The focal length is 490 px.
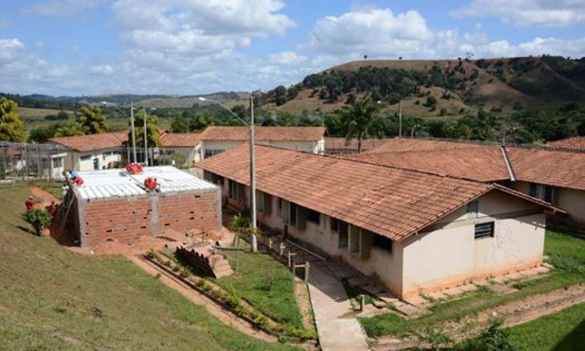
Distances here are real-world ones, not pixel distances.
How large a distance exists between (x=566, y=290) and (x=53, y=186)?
33.1m

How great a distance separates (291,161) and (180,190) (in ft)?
23.0

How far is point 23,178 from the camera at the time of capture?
3704 centimetres

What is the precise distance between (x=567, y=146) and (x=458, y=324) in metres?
28.6

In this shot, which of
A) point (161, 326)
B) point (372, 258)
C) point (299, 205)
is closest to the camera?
point (161, 326)

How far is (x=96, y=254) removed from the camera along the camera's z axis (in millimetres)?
20254

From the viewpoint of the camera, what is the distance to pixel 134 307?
13.2 meters

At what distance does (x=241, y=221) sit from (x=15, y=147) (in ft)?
82.3

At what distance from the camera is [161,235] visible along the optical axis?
22.3 m

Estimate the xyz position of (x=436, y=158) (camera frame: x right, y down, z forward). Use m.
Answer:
(8.97, -1.04, 30.60)

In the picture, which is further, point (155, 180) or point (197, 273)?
point (155, 180)

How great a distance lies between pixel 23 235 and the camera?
1858 cm

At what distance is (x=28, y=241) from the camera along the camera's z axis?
1755 centimetres

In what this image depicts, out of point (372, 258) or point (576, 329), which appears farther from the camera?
point (372, 258)

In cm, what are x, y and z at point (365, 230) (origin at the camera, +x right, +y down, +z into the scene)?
(263, 198, 1762)

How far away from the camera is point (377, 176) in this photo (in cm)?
2091

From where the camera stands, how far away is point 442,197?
17.2 m

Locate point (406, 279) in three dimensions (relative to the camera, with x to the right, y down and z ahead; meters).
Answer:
(3.70, 3.36, 15.94)

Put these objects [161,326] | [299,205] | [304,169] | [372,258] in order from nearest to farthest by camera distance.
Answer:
[161,326]
[372,258]
[299,205]
[304,169]

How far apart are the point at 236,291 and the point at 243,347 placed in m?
4.09

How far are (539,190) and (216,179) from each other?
1974cm

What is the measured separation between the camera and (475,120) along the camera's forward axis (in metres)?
70.4

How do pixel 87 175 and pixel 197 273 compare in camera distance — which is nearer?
pixel 197 273
